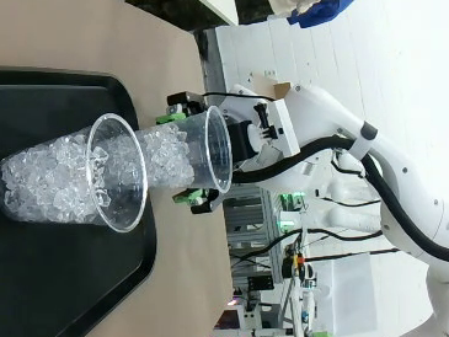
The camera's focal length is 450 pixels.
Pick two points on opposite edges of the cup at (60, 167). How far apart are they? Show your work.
Real size ≈ 12.3 cm
Endpoints: (3, 161), (146, 176)
Apparent size = √((146 - 3)² + (176 - 161)²) = 144 px
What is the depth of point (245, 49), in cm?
392.7
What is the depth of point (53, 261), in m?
0.425
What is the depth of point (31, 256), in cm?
39.6
